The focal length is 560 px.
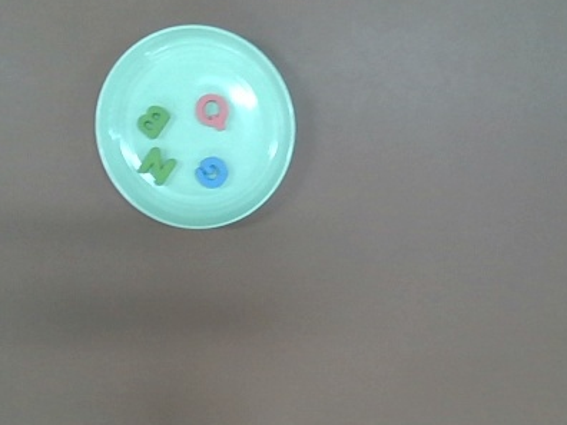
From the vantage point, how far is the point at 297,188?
1.934 feet

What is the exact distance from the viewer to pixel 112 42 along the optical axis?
0.574m

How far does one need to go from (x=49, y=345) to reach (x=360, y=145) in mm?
414

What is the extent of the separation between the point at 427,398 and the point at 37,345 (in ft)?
1.479

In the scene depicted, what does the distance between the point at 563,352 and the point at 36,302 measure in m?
0.594

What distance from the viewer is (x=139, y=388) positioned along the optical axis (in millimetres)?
625

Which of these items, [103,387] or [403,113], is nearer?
[403,113]

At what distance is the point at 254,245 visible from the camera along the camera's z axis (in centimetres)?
59.9

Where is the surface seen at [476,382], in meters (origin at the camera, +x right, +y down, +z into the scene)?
(0.218, 0.194, 0.615)

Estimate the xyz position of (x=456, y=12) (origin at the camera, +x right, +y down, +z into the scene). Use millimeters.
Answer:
(169, -196, 562)

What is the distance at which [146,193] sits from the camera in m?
0.578

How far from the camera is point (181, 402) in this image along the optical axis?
2.054 ft

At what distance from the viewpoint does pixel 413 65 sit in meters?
0.570

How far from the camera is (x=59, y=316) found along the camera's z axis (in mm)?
616

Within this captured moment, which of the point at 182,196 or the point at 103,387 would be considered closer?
the point at 182,196

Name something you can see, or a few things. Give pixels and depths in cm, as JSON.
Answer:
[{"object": "pale green plate", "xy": [254, 70], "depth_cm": 56.5}]

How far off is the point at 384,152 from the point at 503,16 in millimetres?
173
